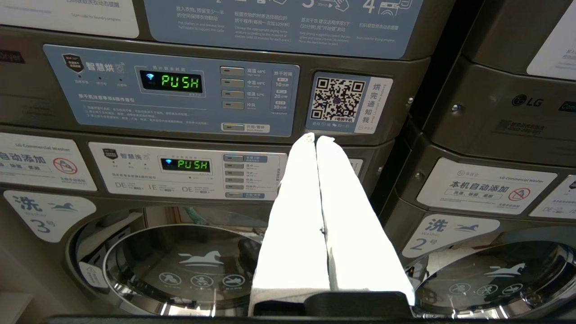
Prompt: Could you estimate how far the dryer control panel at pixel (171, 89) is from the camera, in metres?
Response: 0.36

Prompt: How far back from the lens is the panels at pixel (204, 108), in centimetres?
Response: 37

